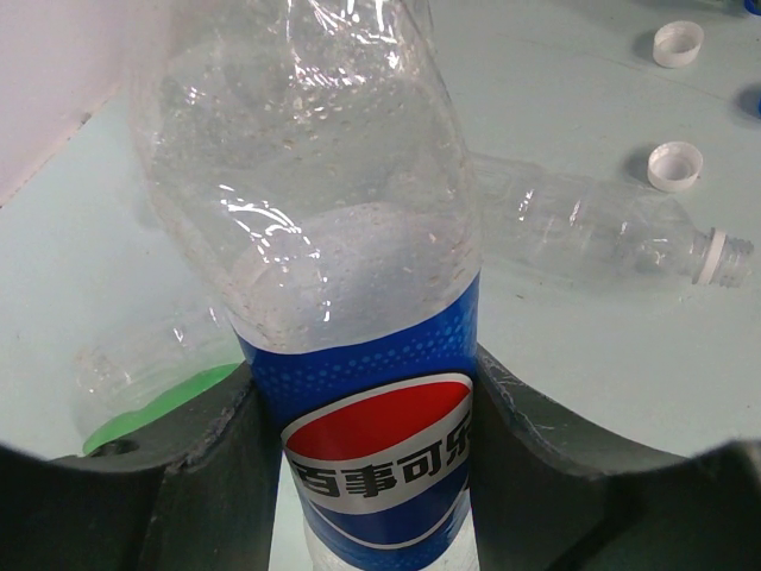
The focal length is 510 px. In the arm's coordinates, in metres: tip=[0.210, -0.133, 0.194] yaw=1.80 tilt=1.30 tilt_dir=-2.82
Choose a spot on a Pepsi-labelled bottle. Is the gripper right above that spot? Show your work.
Pepsi-labelled bottle: pixel (300, 143)
Where the gripper would land: (377, 347)
Offset right in the image ≈ 0.015 m, after correcting for the viewing angle (in raw pixels, the point is left of the landing spot)
Offset up in the image ≈ 0.010 m
Image right, in the arm's axes = (cos(yaw), sin(yaw)) = (cos(1.80), sin(1.80)) = (-0.227, 0.974)
Image up, in the arm's axes = (-sin(yaw), cos(yaw)) = (-0.974, -0.227)
Move = offset right × image right + offset up × image up = 0.015 × (-0.227, 0.974) + 0.010 × (-0.974, -0.227) = (-0.013, 0.012) m
Target = tip + move = (0.210, -0.133) + (-0.013, 0.012) = (0.197, -0.121) m
Length of the move = √((-0.013)² + 0.012²) = 0.018 m
Lined up (within 0.02 m)? 0.018 < 0.02, so yes
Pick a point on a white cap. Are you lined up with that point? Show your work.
White cap: pixel (678, 38)
Where the gripper would land: (377, 347)
Offset right in the image ≈ 0.167 m
Offset up in the image ≈ 0.267 m
Image right, in the arm's axes = (cos(yaw), sin(yaw)) = (cos(1.80), sin(1.80)) = (-0.227, 0.974)
Image up, in the arm's axes = (-sin(yaw), cos(yaw)) = (-0.974, -0.227)
Move = offset right × image right + offset up × image up = 0.167 × (-0.227, 0.974) + 0.267 × (-0.974, -0.227) = (-0.298, 0.102) m
Target = tip + move = (0.210, -0.133) + (-0.298, 0.102) = (-0.088, -0.031) m
Length of the move = √((-0.298)² + 0.102²) = 0.315 m
Lined up (within 0.02 m)? 0.315 ≥ 0.02, so no
